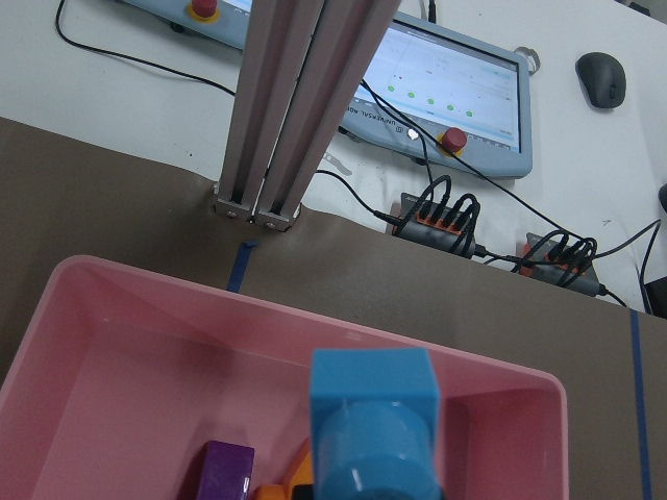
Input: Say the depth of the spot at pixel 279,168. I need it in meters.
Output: 0.336 meters
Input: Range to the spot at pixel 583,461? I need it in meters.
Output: 0.424 meters
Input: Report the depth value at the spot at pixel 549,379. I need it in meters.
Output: 0.323 meters
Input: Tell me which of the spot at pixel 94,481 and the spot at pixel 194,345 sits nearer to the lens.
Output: The spot at pixel 94,481
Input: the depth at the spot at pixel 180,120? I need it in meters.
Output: 0.554 meters
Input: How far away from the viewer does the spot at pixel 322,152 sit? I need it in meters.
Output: 0.313 meters
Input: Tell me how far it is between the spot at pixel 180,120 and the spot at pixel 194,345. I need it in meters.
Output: 0.301 meters
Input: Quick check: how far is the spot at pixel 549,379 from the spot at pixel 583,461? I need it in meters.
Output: 0.160 meters
